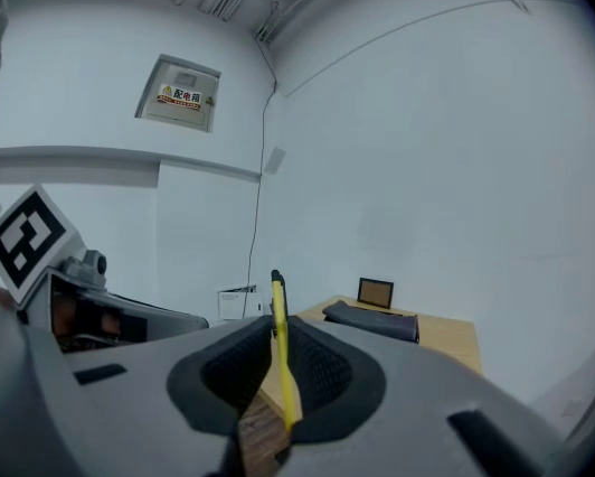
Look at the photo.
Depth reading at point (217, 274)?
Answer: about 95.6 cm
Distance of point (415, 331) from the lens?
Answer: about 32.9 cm
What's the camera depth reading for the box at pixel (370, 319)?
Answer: about 41.6 cm
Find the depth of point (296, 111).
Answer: about 99.6 cm
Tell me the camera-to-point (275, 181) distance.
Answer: about 115.7 cm
